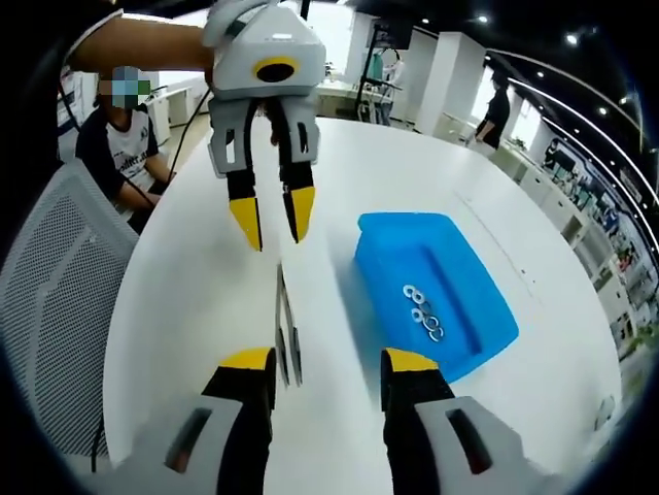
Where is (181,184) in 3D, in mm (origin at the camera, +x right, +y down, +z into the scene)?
(-257, -118, 297)

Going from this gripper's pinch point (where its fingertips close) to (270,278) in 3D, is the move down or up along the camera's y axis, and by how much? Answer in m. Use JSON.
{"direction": "up", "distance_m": 0.036}

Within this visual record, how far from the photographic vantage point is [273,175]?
1.104 feet

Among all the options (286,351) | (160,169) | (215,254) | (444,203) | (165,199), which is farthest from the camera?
(160,169)

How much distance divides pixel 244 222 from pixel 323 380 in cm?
13.8

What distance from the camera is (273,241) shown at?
240 mm

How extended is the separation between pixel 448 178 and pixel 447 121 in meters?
3.59

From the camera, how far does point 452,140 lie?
3031mm

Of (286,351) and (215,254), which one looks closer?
(286,351)

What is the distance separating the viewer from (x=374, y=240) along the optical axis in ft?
0.61

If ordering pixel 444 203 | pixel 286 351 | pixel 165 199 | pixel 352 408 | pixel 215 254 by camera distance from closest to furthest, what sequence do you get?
pixel 352 408, pixel 286 351, pixel 215 254, pixel 165 199, pixel 444 203

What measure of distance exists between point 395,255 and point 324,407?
18.2 centimetres

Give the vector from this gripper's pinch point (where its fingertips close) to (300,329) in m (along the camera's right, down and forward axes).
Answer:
(-0.031, 0.004, 0.052)

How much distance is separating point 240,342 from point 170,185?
1.027 feet

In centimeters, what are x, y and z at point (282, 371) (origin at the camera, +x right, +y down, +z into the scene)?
(-3.8, 9.3, 15.0)

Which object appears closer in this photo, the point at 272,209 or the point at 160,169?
the point at 272,209

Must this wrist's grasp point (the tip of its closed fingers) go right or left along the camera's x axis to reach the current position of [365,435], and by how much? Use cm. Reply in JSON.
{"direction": "right", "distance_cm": 2.1}

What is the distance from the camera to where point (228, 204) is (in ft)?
0.90

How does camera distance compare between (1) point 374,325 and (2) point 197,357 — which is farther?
(1) point 374,325

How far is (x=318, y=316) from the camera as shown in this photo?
0.617 ft

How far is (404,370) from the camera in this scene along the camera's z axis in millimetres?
82

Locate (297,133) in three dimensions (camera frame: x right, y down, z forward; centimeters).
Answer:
(-2.7, -9.5, 15.3)

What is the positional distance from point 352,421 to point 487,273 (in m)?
0.19

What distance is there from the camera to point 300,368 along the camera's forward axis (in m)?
0.15

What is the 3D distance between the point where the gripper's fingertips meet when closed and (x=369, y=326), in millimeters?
69

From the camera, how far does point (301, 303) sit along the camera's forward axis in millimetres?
194

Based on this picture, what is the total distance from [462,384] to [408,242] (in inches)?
6.83
